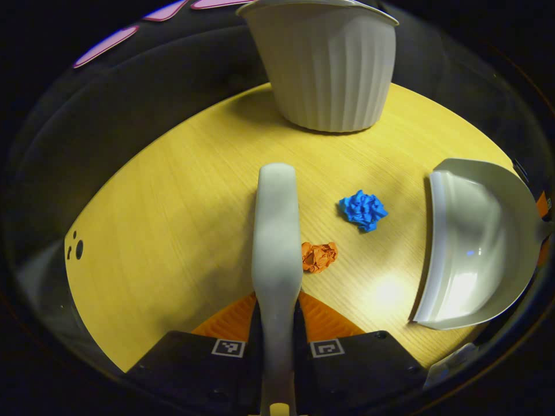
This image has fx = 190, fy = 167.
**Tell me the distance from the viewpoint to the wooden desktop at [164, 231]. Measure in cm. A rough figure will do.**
19

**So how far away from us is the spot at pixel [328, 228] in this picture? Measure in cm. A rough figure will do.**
17

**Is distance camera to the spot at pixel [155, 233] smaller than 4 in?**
no

